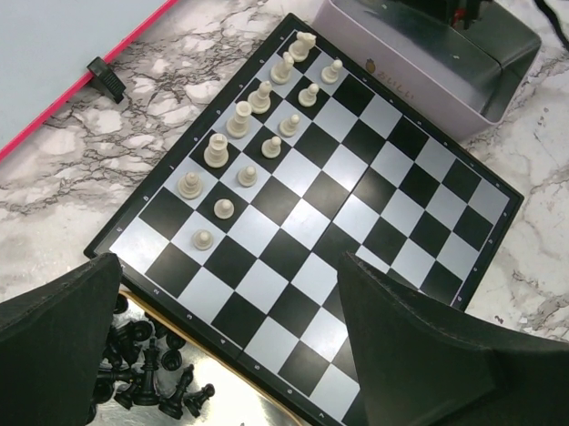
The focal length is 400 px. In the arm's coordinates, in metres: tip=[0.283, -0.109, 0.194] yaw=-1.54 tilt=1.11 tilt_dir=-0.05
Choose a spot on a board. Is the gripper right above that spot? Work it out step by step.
Board: pixel (372, 189)
Going straight down, the gripper lands at: (201, 285)
Offset right in the picture ≈ 0.148 m
Offset up in the picture ≈ 0.083 m
Picture right, in the arm's axes = (cos(yaw), sin(yaw)) = (cos(-1.54), sin(-1.54)) = (0.031, -1.000)
Picture up, in the arm's axes = (-sin(yaw), cos(yaw)) = (1.000, 0.031)
Move = offset right × picture right + offset up × picture up = 0.148 × (0.031, -1.000) + 0.083 × (1.000, 0.031) = (0.088, -0.145) m
Target = tip + move = (0.283, -0.109) + (0.088, -0.145) = (0.371, -0.254) m
Length of the move = √(0.088² + (-0.145)²) = 0.170 m
Lined up (within 0.02 m)? 0.170 ≥ 0.02, so no
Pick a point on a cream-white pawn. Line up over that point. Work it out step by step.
Cream-white pawn: pixel (306, 98)
Going straight down, the gripper lands at: (201, 285)
Offset right in the picture ≈ 0.087 m
Offset up in the picture ≈ 0.159 m
Picture right, in the arm's axes = (cos(yaw), sin(yaw)) = (cos(-1.54), sin(-1.54)) = (0.031, -1.000)
Picture up, in the arm's axes = (-sin(yaw), cos(yaw)) = (1.000, 0.031)
Move = offset right × picture right + offset up × picture up = 0.087 × (0.031, -1.000) + 0.159 × (1.000, 0.031) = (0.162, -0.082) m
Target = tip + move = (0.283, -0.109) + (0.162, -0.082) = (0.445, -0.191) m
Length of the move = √(0.162² + (-0.082)²) = 0.182 m
Lined up already (within 0.02 m)? 0.182 ≥ 0.02, so no
